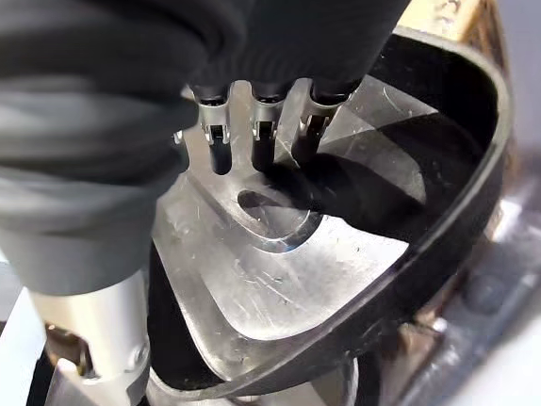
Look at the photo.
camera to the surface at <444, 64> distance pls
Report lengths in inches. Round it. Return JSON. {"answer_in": 5}
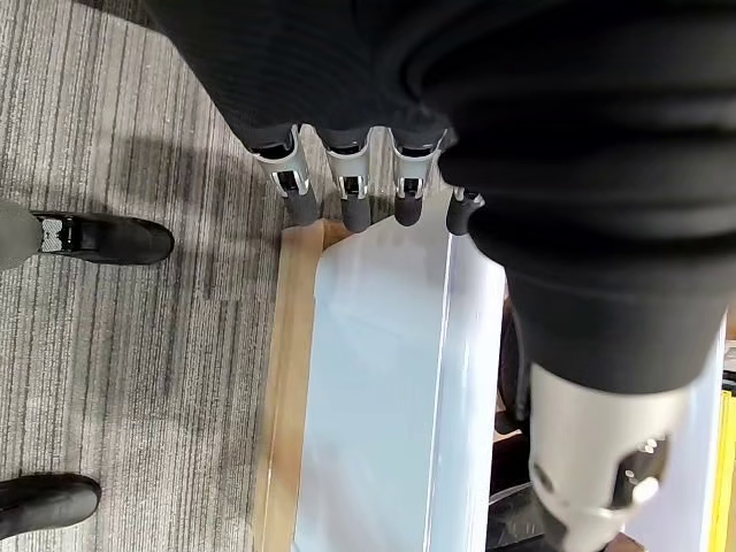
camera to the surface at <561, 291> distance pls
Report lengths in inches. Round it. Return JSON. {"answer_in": 2}
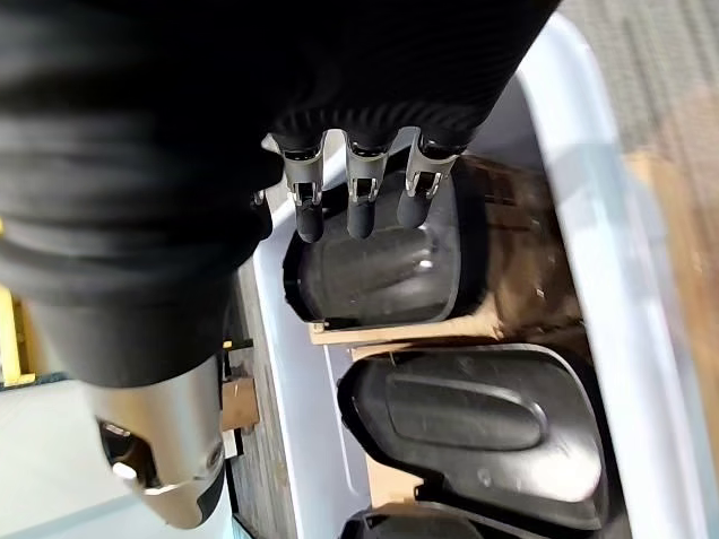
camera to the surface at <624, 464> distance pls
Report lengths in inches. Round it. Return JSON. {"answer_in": 7}
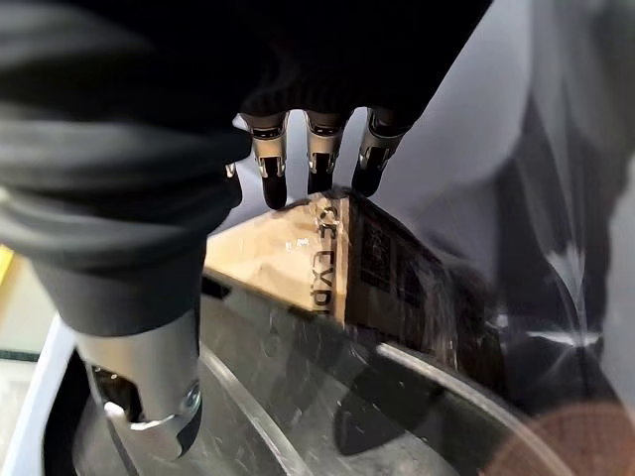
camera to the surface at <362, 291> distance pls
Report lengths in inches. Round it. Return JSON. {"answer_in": 5}
